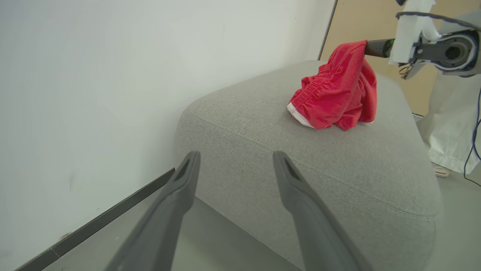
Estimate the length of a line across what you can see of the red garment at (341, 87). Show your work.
True size ~ 14.8 cm
Edges: (289, 100), (375, 79)
Size in pixels = sqrt((375 - 289)**2 + (100 - 79)**2) = 89 px
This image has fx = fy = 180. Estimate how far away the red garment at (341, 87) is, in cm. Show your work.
Depth = focal length * true size / size in pixels = 180 * 14.8 / 89 = 29.9 cm
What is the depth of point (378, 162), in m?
0.28
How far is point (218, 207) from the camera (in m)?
0.41
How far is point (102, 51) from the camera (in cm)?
34.0
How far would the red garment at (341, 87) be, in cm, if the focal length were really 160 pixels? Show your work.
Depth = focal length * true size / size in pixels = 160 * 14.8 / 89 = 26.6 cm
